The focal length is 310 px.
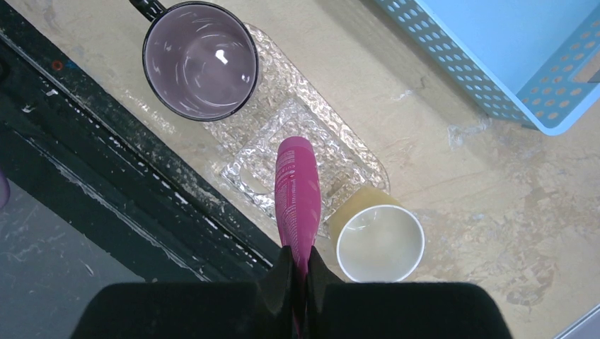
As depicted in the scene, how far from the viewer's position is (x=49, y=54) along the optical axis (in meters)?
0.31

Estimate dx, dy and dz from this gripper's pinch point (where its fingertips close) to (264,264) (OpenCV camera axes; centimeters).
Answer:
(-4.8, 7.9, 23.9)

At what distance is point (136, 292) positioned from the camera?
0.108 feet

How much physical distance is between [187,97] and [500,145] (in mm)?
360

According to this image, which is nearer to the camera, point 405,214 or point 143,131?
point 405,214

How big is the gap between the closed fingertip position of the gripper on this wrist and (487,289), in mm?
117

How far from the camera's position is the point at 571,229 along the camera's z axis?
1.346 feet

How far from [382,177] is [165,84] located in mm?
250

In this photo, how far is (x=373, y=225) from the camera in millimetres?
362

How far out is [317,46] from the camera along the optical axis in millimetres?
326

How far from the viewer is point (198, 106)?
0.28m

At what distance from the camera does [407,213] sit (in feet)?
0.87

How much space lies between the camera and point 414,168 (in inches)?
14.55

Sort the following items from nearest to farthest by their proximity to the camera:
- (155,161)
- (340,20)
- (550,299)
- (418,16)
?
(418,16) → (340,20) → (155,161) → (550,299)

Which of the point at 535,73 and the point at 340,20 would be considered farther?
the point at 535,73

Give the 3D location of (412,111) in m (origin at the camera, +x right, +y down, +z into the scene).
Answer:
(0.124, -0.071, 0.352)

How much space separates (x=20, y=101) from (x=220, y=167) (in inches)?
8.28

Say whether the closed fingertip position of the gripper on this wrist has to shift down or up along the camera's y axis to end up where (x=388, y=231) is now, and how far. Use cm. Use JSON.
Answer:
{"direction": "down", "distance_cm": 2.6}

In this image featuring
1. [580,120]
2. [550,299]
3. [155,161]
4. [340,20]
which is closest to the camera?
[340,20]

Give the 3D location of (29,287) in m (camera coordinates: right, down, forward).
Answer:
(-0.326, 0.134, 0.358)

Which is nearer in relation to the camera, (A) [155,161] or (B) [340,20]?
(B) [340,20]

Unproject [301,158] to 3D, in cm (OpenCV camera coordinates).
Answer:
(-0.3, -1.0, 19.8)

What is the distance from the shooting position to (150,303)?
3.2cm

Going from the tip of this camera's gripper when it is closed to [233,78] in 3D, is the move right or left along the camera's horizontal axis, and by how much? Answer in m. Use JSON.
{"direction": "left", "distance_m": 0.071}

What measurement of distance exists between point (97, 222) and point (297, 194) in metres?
0.30

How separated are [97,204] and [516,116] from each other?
457 mm

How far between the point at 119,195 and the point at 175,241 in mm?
81
